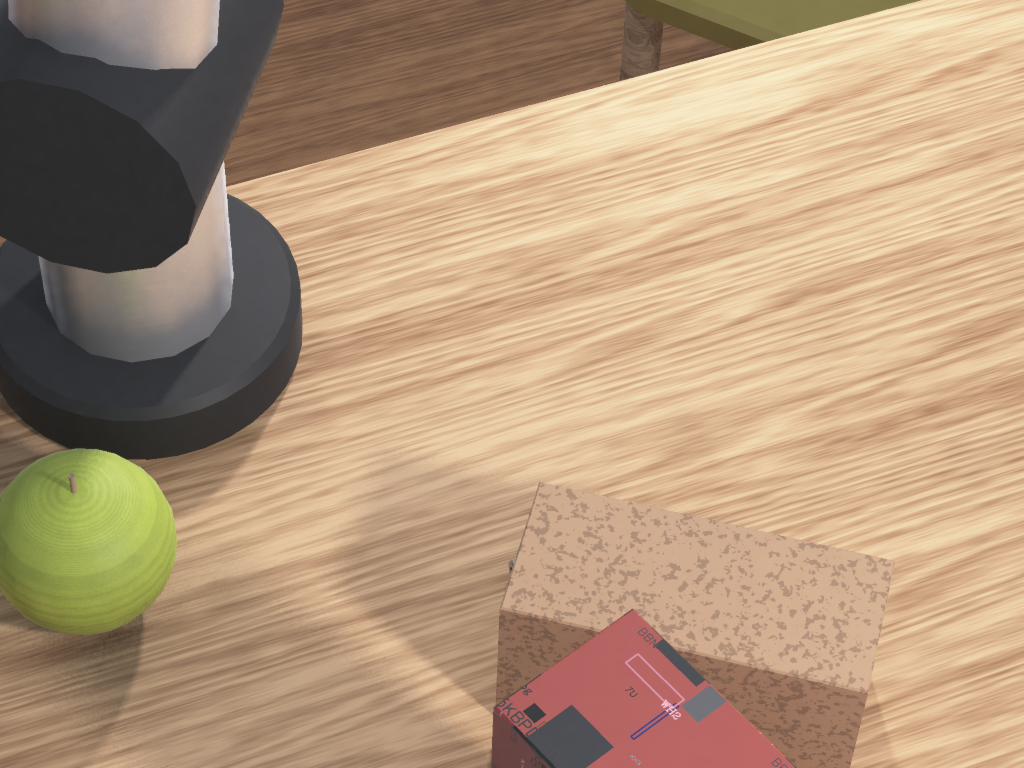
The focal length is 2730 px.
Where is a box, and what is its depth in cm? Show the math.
Location: (709, 605)
Edges: (505, 590), (872, 667)
Apparent size = √((872 - 505)² + (667 - 590)²) = 375 px
Real size ≈ 14.1 cm
Distance = focal length · real size / apparent size = 2730 · 14.1 / 375 = 102.6 cm
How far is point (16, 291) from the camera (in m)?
1.175
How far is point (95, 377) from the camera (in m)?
1.147
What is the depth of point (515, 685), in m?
1.068
